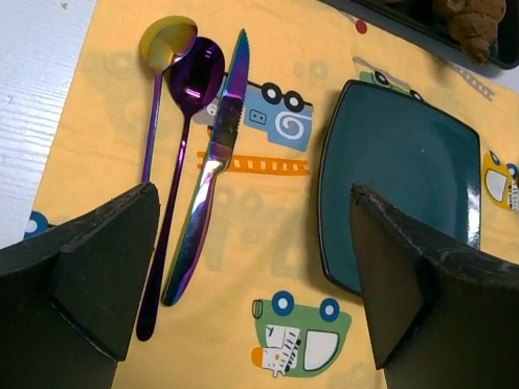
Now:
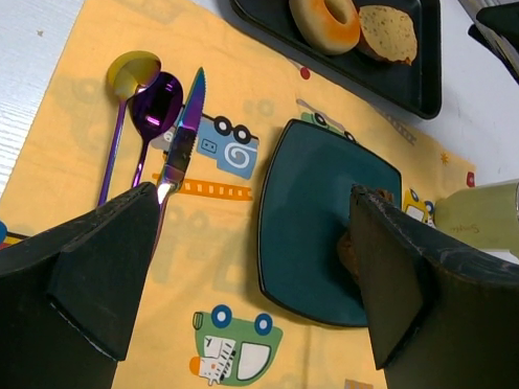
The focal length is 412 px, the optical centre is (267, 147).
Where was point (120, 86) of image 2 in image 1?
[155, 57]
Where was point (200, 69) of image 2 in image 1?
[242, 31]
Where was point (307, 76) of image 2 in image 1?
[363, 30]
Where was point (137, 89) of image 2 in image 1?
[173, 59]
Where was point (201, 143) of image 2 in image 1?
[249, 115]
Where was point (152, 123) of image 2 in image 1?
[192, 96]
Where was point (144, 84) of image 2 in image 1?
[180, 52]
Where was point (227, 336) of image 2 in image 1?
[290, 324]
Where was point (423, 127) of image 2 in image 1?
[501, 78]
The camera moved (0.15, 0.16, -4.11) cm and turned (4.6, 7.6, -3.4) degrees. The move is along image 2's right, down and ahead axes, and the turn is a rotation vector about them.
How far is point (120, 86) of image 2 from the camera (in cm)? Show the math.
In image 1: (155, 57)
Lens distortion: small
Corrected for the turn = (155, 57) rotated by (-4.6, -7.6, 3.4) degrees = (101, 80)
Shift in x = 101 − 120 = -19 px
Pixels from centre = 101 − 267 = -166 px
Depth = (focal length × move right − pixels from centre × move ahead) / shift = (412 × 0.15 − (-166) × (-4.11)) / (-19) = (61.8 − 682.26) / (-19) = -620.46 / (-19) = 32.7 cm
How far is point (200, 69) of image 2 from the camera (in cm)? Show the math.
In image 1: (242, 31)
Lens distortion: small
Corrected for the turn = (242, 31) rotated by (-4.6, -7.6, 3.4) degrees = (193, 62)
Shift in x = 193 − 200 = -7 px, too small to triangulate
Depth ≈ 38.0 cm
